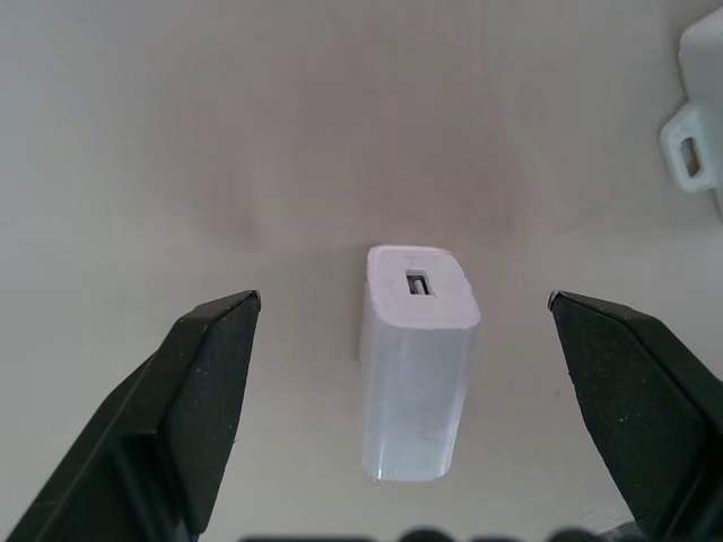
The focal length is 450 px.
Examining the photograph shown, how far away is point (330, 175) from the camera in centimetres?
10.9

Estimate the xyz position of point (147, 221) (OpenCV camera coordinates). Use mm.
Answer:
(-55, -13, 112)

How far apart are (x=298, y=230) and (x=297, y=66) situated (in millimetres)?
39

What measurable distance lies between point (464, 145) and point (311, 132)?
0.04 m

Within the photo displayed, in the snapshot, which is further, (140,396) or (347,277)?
(347,277)

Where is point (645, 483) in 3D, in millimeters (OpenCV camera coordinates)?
(45, 34, 71)

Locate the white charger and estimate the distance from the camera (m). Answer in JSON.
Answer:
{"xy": [415, 372], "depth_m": 0.092}

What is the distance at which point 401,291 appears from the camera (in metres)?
0.10

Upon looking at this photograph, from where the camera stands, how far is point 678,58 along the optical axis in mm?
100

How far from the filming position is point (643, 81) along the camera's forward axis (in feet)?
0.34

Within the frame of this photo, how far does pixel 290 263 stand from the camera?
0.394ft

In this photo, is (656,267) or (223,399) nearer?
(223,399)

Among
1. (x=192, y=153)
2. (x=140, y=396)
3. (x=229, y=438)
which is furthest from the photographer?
(x=192, y=153)

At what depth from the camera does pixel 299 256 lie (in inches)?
4.70

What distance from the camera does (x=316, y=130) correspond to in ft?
0.34

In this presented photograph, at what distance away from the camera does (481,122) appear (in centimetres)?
10.5

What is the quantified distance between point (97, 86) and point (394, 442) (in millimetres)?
104

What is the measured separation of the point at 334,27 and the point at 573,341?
0.08m
